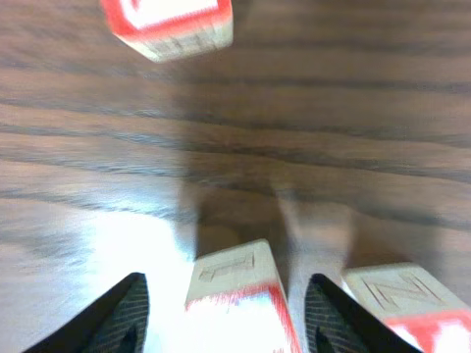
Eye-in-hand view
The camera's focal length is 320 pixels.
Give the lateral move that would center the gripper on the red-bordered cube at 236,294. Report lengths in centimeters. Right: 0.5 cm
